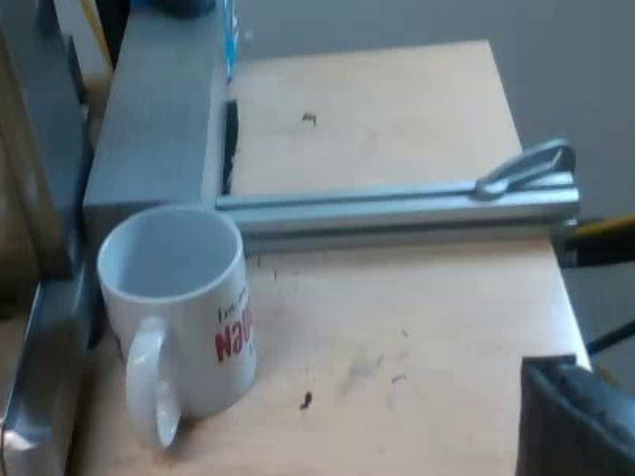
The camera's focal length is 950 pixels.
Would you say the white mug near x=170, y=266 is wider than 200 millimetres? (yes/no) No
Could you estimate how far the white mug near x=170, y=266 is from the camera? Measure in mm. 569 millimetres
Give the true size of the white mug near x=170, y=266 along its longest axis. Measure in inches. 4.9 inches
